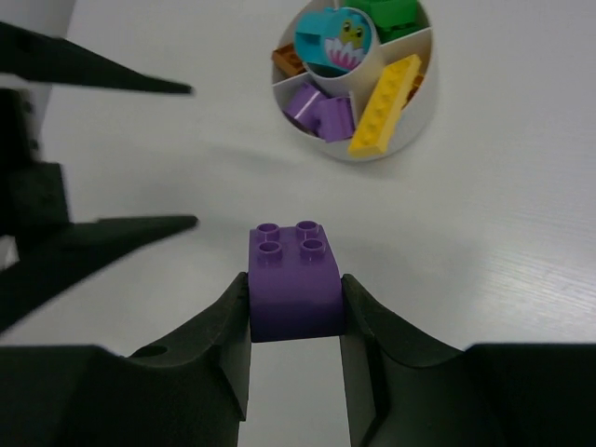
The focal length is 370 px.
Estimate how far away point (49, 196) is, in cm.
20.8
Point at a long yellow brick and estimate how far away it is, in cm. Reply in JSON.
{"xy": [384, 90], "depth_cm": 30.3}
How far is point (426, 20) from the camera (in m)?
0.29
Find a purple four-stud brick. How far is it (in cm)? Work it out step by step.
Position in the image: (291, 265)
Endpoints: (248, 284), (340, 277)
Apparent span = √((340 − 248)² + (284 − 277)²) = 92 px
True span ≈ 3.2 cm
Depth = focal length × true span / apparent span = 370 × 3.2 / 92 = 12.9 cm
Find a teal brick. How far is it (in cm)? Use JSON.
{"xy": [331, 37], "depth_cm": 27.4}
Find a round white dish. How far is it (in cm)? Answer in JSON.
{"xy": [416, 115], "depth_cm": 32.8}
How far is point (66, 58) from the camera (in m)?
0.16
